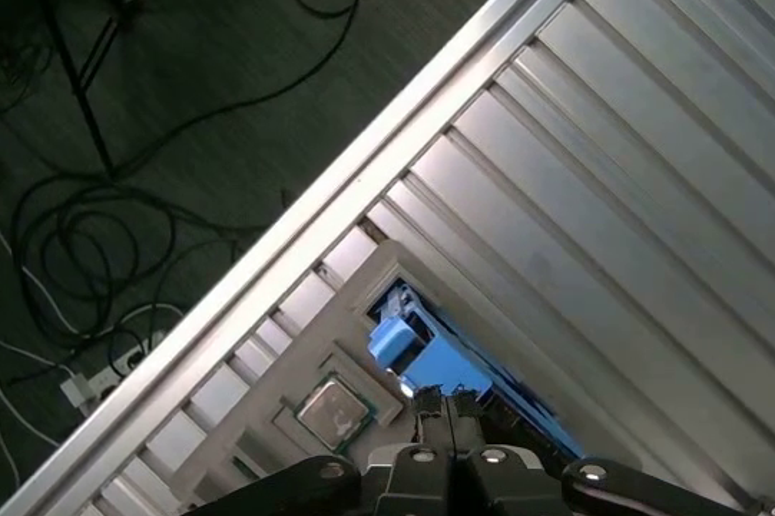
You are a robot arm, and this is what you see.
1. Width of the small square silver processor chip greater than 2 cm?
Yes
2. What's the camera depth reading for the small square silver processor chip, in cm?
33.3
